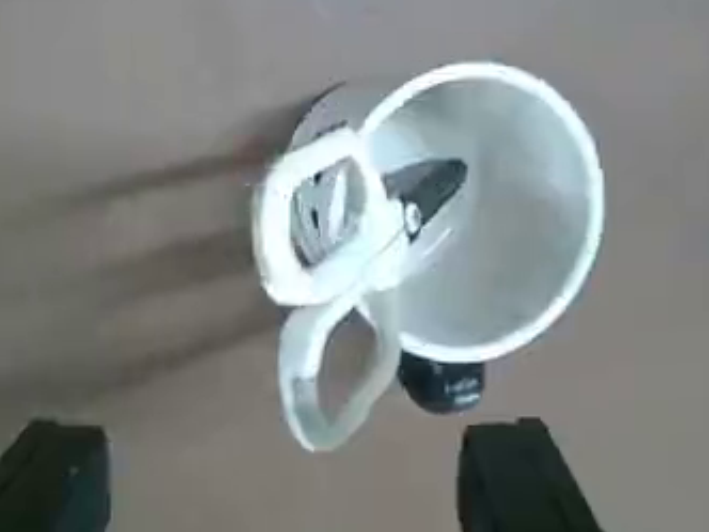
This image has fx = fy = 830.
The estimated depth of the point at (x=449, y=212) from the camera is 32.9 centimeters.
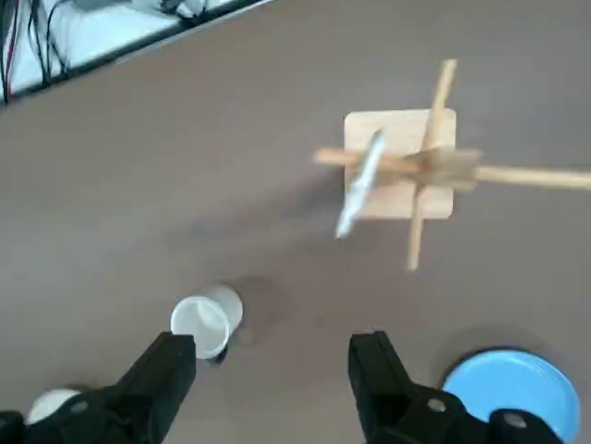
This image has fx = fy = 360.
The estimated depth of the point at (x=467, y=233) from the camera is 54.3 centimeters.
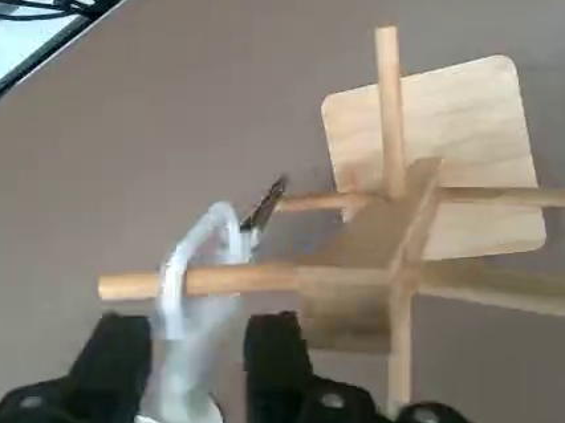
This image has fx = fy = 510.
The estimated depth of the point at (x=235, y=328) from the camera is 55.2 centimeters.
